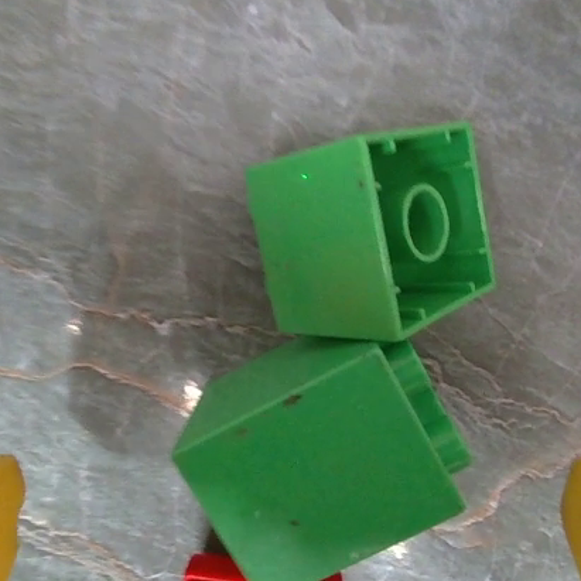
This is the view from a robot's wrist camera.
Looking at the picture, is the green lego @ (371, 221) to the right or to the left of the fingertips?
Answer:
Right
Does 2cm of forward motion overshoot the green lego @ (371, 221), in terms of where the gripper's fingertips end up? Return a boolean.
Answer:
True
